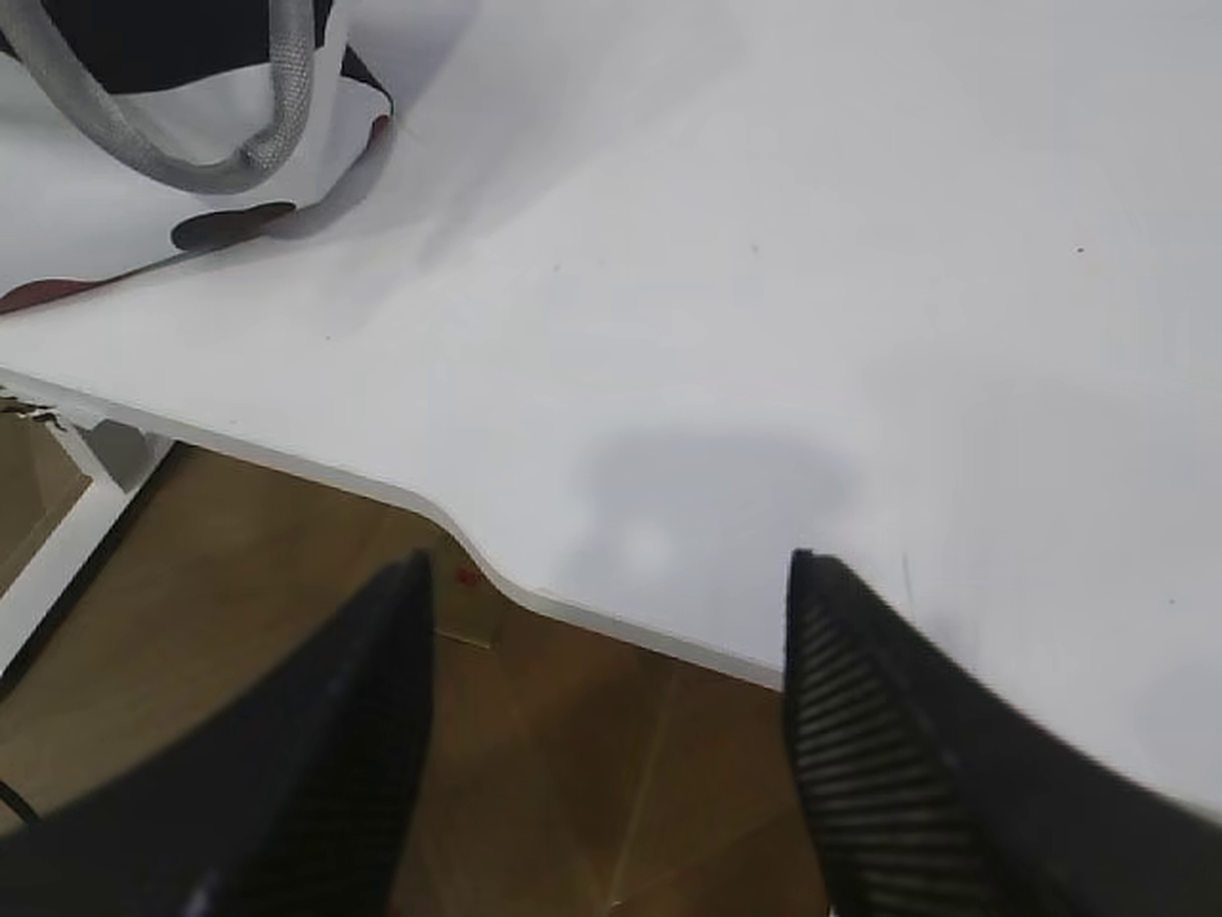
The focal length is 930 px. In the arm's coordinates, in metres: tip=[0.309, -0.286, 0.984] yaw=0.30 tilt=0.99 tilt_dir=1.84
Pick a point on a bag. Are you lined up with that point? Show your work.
Bag: at (167, 125)
Where the gripper would land, going straight down: (575, 851)
Gap right in the image ≈ -0.160 m
Gap up in the image ≈ 0.255 m
Image right, in the arm's axes = (cos(yaw), sin(yaw)) = (cos(0.30), sin(0.30)) = (0.955, 0.296)
Image up, in the arm's axes = (-sin(yaw), cos(yaw)) = (-0.296, 0.955)
Move = gap right * image right + gap up * image up = -0.160 * (0.955, 0.296) + 0.255 * (-0.296, 0.955) = (-0.228, 0.196) m
Target = tip + move = (0.309, -0.286) + (-0.228, 0.196) = (0.081, -0.090) m
Distance to move = sqrt((-0.228)^2 + 0.196^2) = 0.301 m
Lined up (within 0.02 m)? 0.301 >= 0.02, so no
